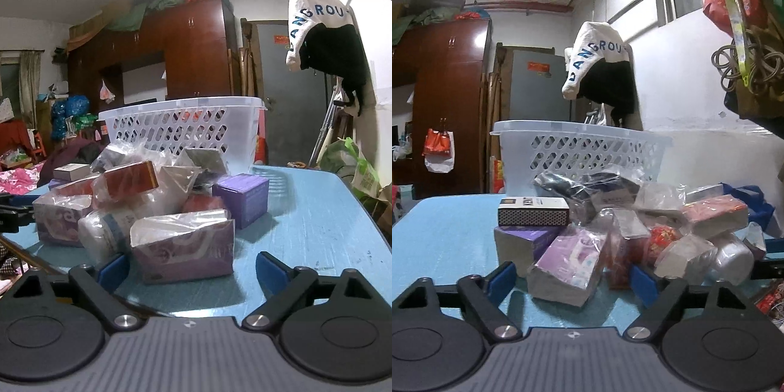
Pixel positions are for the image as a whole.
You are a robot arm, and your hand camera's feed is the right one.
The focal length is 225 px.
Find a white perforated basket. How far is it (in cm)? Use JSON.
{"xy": [584, 148], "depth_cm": 29.4}
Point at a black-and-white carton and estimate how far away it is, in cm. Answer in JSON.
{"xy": [532, 213], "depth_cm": 17.8}
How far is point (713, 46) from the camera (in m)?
0.644
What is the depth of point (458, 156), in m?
2.115
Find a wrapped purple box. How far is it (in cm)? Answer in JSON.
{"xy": [569, 265], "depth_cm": 14.6}
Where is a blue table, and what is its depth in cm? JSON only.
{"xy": [436, 241], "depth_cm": 22.1}
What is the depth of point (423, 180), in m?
2.053
